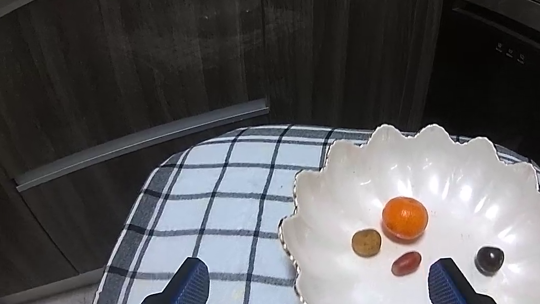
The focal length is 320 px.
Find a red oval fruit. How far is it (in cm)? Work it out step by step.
Position in the image: (405, 263)
Edge pixels: (391, 272), (421, 257)
Apparent span = sqrt((421 - 391)^2 + (272 - 257)^2) = 34 px
Actual span ≈ 3.1 cm
Distance = focal length * actual span / apparent span = 320 * 3.1 / 34 = 29.2 cm
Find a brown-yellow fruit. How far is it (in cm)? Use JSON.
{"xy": [366, 241], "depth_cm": 29.8}
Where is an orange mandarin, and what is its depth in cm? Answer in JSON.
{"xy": [404, 219], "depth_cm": 30.1}
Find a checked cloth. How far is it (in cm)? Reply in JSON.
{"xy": [228, 197], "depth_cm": 36.7}
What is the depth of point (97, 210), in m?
0.596
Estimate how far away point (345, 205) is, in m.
0.335
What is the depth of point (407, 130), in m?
0.893
